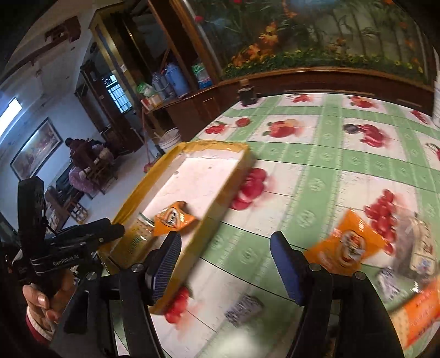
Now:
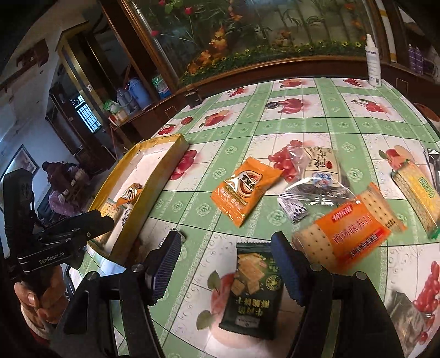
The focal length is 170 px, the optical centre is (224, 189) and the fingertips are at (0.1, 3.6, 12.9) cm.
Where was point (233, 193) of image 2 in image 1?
[334, 261]
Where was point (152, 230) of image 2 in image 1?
[208, 280]
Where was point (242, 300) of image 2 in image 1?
out of view
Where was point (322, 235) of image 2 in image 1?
[405, 321]
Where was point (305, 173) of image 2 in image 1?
[414, 257]
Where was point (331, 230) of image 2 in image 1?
[412, 316]
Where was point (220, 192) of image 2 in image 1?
[320, 257]
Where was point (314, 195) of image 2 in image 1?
[413, 281]
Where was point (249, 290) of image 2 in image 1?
out of view
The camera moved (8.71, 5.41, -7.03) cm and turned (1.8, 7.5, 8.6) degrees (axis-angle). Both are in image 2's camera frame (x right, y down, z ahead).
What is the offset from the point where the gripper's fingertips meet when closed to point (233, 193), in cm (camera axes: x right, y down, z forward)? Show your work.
Same point in image 1: (334, 261)
Lens distortion: too large to triangulate
Depth by eye ≈ 21.1 cm
Right of the camera = (x - centre x) · depth / focal length = (233 - 224) · 21.1 / 170 = 1.1 cm
Down from the camera = (y - centre y) · depth / focal length = (193 - 189) · 21.1 / 170 = 0.5 cm
From the fingertips = (right, down, depth) - fingertips = (1.1, 0.5, 21.1) - (0.1, 3.6, 12.9) = (1.0, -3.1, 8.2) cm
Is that point where the fingertips would close? no
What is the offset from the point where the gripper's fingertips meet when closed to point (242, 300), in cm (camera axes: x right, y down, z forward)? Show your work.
Same point in image 1: out of view, so can't triangulate
Depth by eye ≈ 12.8 cm
Right of the camera ≈ 1.6 cm
Down from the camera ≈ 9.9 cm
From the fingertips = (right, down, depth) - fingertips = (1.6, 9.9, 12.8) - (0.1, 3.6, 12.9) = (1.5, 6.3, -0.1) cm
Is that point where the fingertips would close? no
